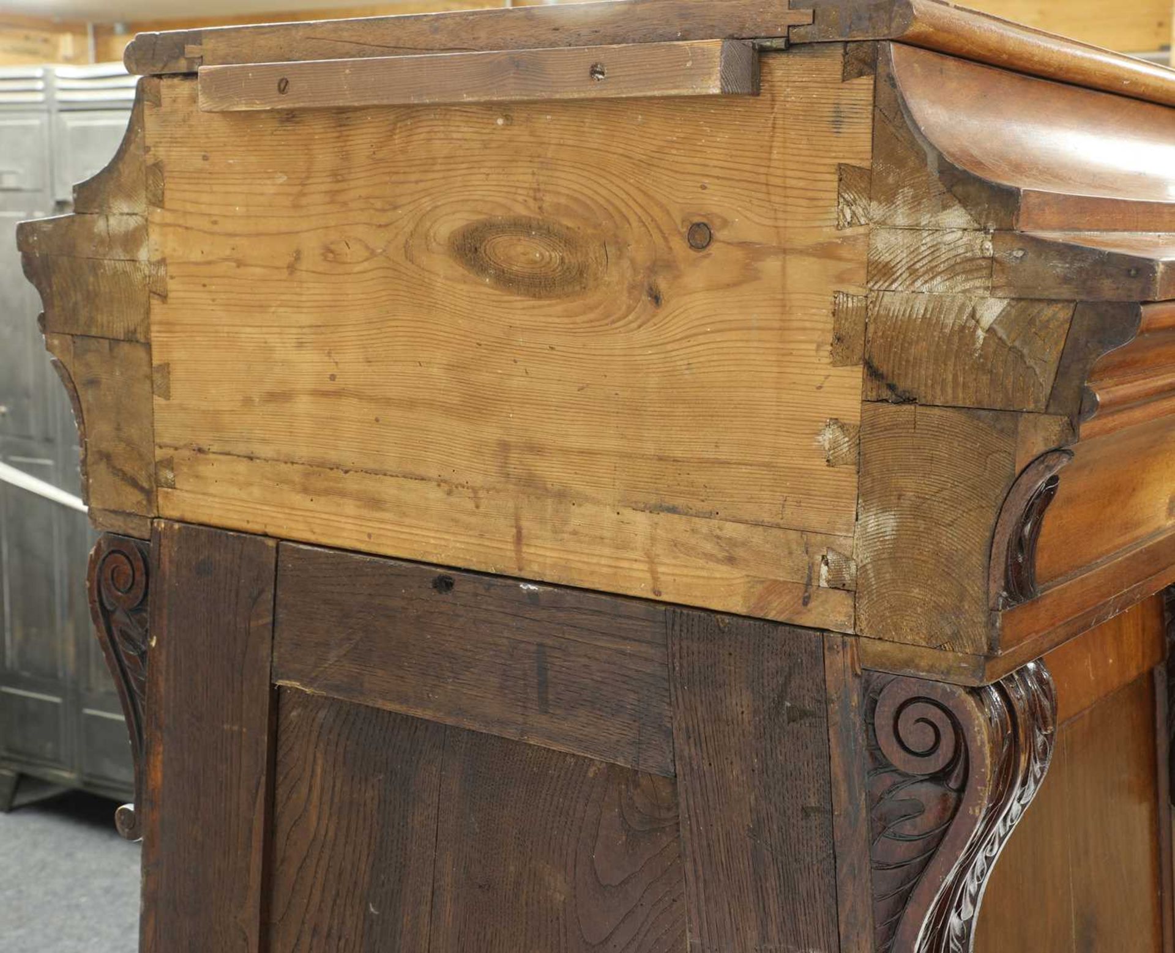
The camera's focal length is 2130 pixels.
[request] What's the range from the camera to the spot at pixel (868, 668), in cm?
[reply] Close to 129.2 centimeters.
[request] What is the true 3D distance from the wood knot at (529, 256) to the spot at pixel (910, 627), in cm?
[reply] Looks like 33.7 centimeters.
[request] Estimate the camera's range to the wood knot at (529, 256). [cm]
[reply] Roughly 135.7 centimeters.
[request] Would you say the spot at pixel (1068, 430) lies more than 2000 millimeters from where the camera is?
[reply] No
